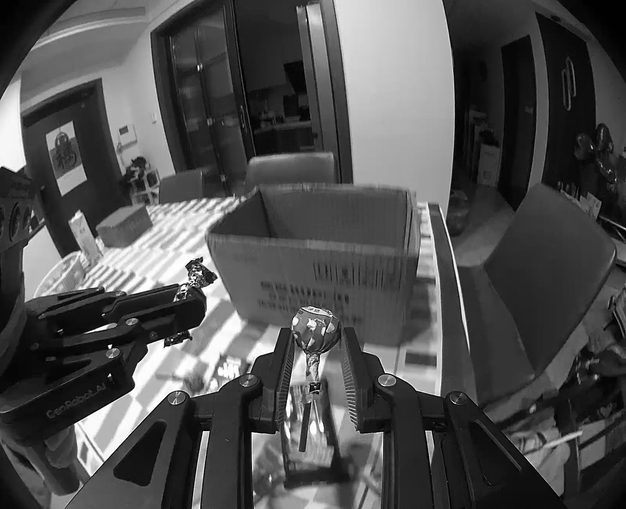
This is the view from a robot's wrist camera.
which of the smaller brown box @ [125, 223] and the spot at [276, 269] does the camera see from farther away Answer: smaller brown box @ [125, 223]
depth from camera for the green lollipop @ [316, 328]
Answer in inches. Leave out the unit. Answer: 4.4
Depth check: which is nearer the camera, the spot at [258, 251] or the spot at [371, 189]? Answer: spot at [258, 251]
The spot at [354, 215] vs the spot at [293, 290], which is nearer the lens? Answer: spot at [293, 290]
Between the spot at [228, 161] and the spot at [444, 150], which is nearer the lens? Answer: spot at [444, 150]
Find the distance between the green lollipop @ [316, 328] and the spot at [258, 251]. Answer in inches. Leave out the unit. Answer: 5.7
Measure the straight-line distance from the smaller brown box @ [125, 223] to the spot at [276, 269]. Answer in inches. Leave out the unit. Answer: 29.0
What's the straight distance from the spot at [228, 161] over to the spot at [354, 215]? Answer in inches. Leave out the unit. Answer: 69.5
